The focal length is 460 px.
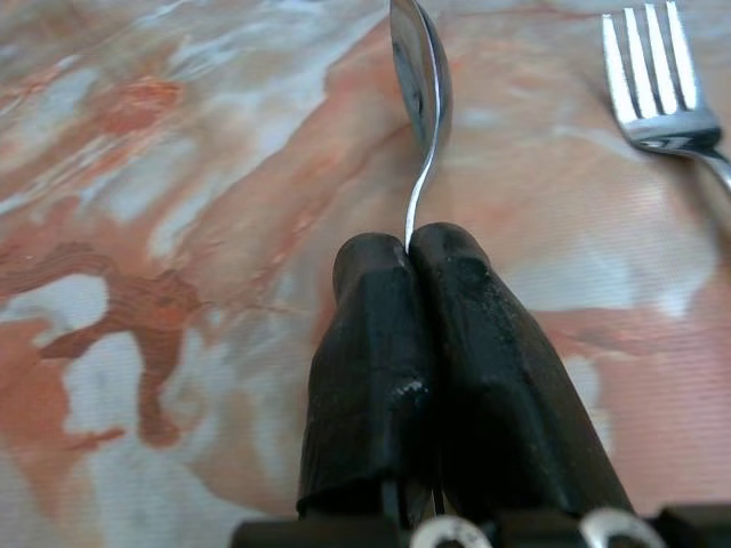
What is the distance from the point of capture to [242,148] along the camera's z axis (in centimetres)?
17.1

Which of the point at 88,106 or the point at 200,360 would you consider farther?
the point at 88,106

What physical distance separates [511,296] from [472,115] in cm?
8.5

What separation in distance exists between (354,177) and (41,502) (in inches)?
4.61

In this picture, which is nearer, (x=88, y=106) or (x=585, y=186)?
(x=585, y=186)

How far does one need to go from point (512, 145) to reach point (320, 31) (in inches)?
4.98

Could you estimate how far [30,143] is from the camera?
211mm

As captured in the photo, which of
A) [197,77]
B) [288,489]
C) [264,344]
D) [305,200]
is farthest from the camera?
[197,77]

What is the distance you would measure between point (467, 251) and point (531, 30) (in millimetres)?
128

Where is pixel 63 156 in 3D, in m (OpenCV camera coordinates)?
(-0.130, -0.048, 0.197)

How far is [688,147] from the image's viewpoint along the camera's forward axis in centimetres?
12.2

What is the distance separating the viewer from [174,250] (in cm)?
14.5

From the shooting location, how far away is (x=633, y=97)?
0.140 metres

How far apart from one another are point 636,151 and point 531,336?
0.266 ft

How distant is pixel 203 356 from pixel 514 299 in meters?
0.078

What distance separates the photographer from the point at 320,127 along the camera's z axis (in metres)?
0.169

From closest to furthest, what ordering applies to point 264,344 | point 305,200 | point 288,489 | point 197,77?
point 288,489 → point 264,344 → point 305,200 → point 197,77

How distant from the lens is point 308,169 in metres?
0.155

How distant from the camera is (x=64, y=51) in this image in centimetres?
27.3

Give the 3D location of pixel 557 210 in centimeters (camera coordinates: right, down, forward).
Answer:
(5.2, -1.5, 12.2)

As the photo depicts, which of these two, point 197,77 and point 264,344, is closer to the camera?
point 264,344

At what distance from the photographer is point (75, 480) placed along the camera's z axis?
0.345 ft

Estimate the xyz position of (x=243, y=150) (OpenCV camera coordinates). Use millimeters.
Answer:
(-45, -44, 171)
